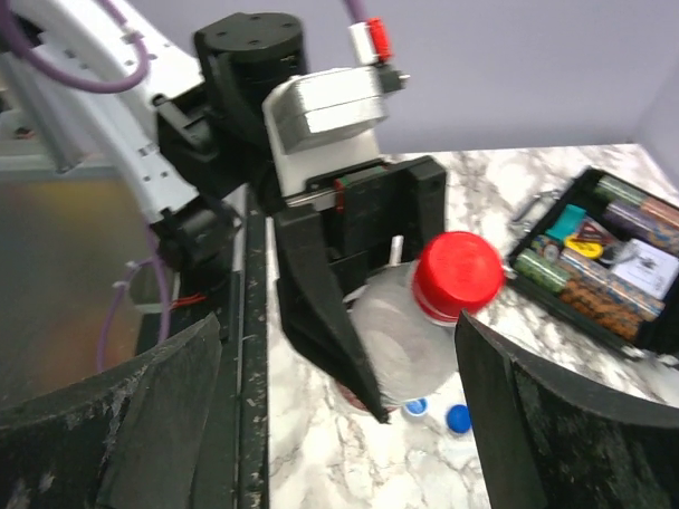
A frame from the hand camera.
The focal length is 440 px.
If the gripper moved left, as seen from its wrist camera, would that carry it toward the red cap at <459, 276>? No
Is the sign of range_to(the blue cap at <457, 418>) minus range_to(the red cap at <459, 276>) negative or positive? Positive
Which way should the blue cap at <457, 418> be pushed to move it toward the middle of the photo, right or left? Left
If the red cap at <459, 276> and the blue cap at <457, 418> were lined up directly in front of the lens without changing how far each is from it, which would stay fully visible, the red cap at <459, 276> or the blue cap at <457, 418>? The red cap
